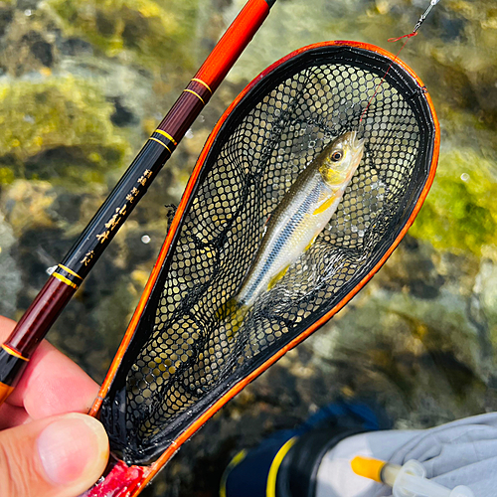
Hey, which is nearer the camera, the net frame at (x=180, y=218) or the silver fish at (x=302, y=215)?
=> The net frame, by the look of it.
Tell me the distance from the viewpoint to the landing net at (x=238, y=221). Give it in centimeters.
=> Roughly 18.5 centimeters.
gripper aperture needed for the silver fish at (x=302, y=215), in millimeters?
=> About 16 millimeters, judging by the image.
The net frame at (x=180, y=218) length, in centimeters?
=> Approximately 13.0 centimeters.
